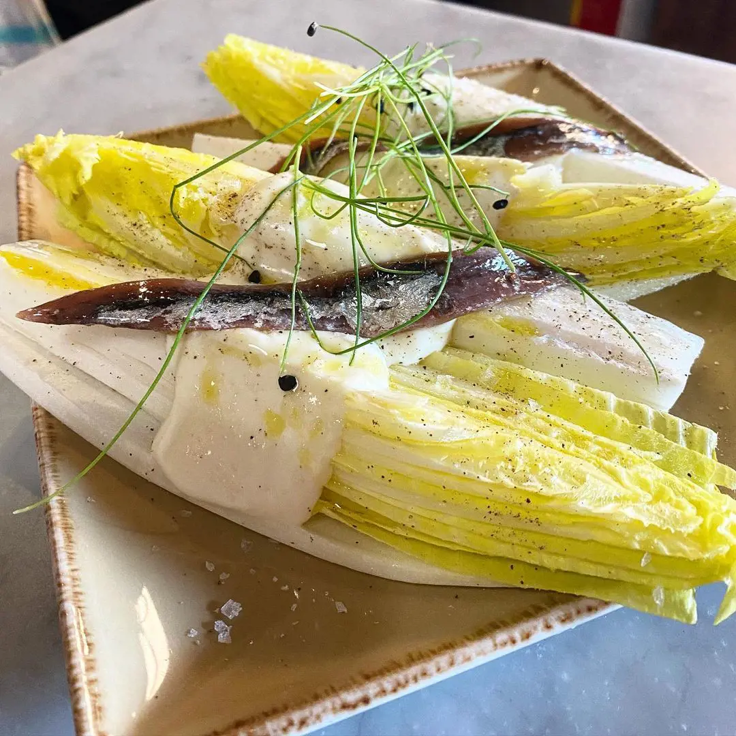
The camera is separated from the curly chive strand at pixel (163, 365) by 172 millimeters.
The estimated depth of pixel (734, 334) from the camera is 200 millimeters.
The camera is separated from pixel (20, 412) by 209 millimeters.
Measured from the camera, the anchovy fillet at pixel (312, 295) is 180 millimeters away.
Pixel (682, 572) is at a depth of 154 millimeters.
